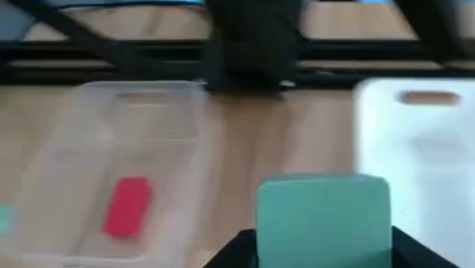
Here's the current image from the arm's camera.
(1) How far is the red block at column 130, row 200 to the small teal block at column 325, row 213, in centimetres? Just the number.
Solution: 36.6
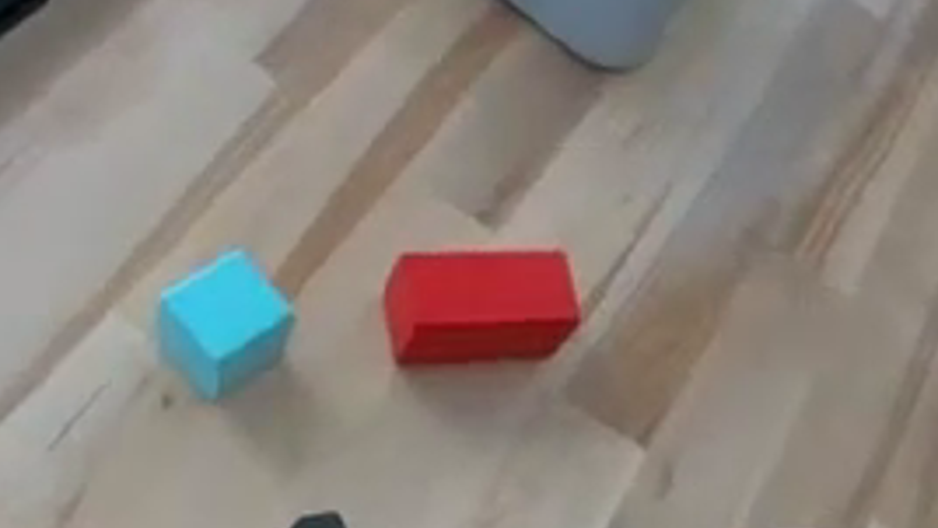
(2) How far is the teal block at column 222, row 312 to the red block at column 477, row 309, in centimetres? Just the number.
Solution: 8.3
